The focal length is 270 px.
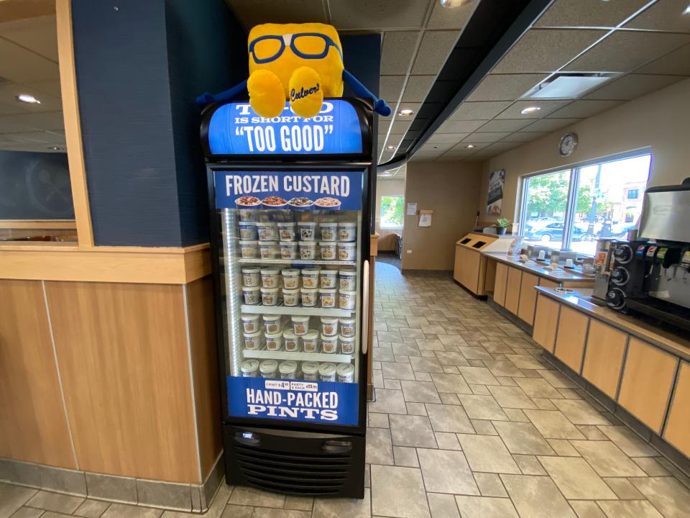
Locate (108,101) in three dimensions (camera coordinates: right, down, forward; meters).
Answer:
(-1.05, -0.70, 1.22)

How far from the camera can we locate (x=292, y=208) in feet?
4.58

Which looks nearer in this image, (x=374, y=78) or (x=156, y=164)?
(x=156, y=164)

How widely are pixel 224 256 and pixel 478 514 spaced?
6.23 ft

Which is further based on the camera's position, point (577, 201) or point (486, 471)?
point (577, 201)

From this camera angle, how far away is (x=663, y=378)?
1.74m

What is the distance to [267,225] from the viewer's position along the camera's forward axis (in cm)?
153

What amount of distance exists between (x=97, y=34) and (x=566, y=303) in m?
3.73

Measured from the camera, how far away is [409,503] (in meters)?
1.50

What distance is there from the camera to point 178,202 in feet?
4.14

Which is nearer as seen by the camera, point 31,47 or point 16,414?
point 16,414

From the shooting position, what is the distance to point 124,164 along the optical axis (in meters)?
1.26

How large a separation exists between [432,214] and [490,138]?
8.20ft

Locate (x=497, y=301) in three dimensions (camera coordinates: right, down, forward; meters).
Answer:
(2.46, 0.68, 4.41)

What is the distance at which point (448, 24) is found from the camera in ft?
6.42

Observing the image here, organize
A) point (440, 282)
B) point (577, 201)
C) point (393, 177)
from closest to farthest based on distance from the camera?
point (577, 201) → point (440, 282) → point (393, 177)

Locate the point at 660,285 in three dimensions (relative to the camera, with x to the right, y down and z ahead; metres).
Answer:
(2.28, 0.19, 1.98)

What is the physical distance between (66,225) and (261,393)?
8.35 feet

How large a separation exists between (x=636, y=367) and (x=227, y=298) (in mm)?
2765

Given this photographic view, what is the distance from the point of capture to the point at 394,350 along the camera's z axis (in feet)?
10.4

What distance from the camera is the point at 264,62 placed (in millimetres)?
1381

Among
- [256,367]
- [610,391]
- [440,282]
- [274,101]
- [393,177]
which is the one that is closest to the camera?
[274,101]

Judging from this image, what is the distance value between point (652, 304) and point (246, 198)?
9.34ft
